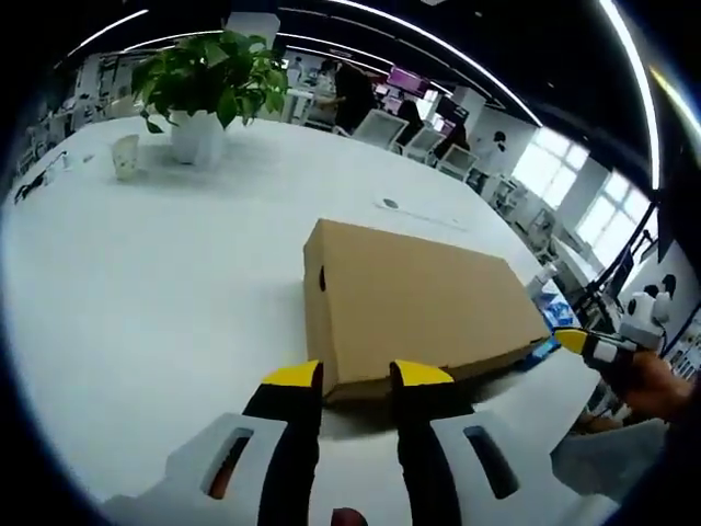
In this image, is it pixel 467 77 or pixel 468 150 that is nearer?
pixel 468 150

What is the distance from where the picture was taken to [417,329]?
15.4 centimetres

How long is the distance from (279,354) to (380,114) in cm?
206.6

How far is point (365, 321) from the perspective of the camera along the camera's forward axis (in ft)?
0.478

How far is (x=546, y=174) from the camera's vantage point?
3547 millimetres

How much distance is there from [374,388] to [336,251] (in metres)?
0.106

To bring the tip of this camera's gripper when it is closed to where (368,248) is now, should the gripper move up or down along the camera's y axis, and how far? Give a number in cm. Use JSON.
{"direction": "up", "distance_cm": 6.1}

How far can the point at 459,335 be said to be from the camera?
0.531 ft

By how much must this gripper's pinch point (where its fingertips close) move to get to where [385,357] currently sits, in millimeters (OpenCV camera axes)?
(19, 9, 9)

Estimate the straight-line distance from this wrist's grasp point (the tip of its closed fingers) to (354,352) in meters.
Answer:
0.008

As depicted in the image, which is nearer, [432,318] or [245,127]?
[432,318]

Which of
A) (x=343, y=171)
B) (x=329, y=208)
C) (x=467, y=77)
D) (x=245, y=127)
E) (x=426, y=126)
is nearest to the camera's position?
(x=329, y=208)

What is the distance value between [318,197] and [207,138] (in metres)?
0.281

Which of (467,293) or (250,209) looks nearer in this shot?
(467,293)

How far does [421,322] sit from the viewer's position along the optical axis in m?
0.159

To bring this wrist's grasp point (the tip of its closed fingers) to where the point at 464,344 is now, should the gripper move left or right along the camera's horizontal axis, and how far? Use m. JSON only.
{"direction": "right", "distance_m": 0.085}

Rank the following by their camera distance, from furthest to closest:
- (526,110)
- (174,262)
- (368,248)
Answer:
(526,110) > (174,262) > (368,248)

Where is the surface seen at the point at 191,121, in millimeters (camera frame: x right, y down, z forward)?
(-327, -273, 299)

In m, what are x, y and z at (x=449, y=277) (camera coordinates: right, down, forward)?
(0.085, 0.016, 0.205)

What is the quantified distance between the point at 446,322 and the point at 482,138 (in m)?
6.838

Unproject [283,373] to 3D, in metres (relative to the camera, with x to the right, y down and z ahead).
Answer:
(-0.034, 0.051, 0.093)

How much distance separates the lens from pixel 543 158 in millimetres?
3560

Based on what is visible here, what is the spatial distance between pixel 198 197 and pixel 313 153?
15.91 inches

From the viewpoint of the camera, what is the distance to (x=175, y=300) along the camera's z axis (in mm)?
187

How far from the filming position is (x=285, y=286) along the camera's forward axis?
0.853 feet

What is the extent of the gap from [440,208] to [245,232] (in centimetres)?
54.4

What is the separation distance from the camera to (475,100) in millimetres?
4592
